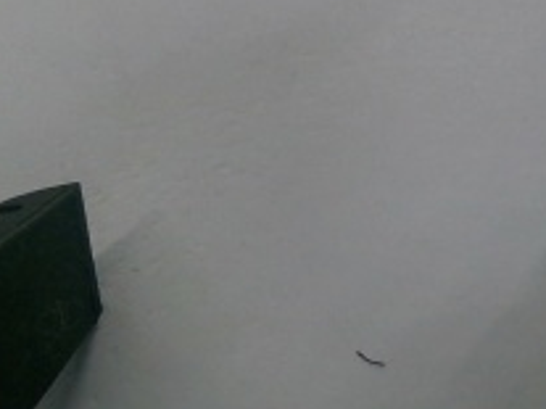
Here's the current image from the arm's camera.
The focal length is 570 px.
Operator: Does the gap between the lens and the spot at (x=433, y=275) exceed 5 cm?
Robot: Yes.
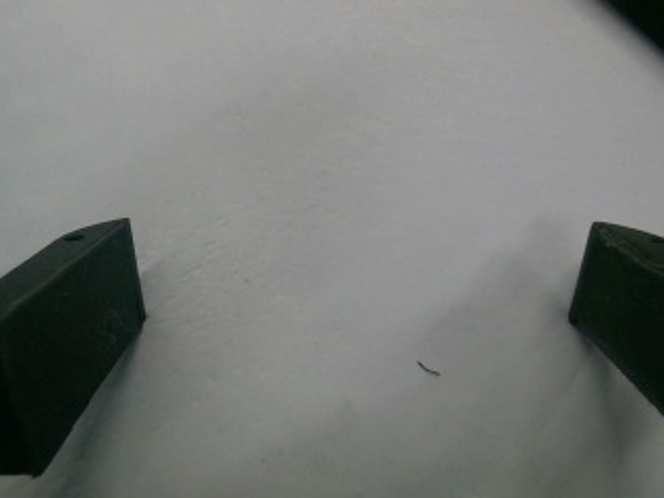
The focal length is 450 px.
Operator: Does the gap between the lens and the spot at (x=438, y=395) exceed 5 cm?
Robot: Yes.
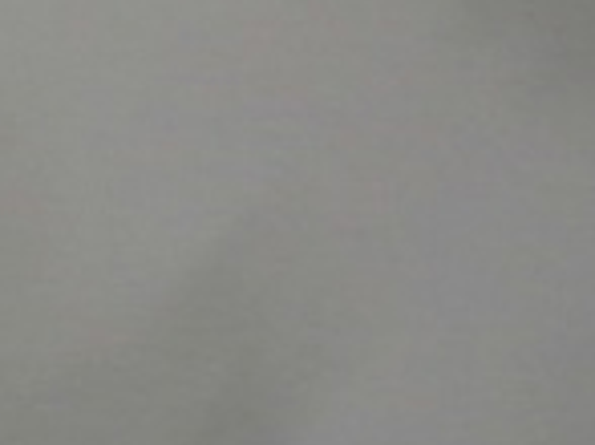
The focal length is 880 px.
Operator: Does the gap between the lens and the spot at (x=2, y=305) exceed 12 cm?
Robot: Yes.
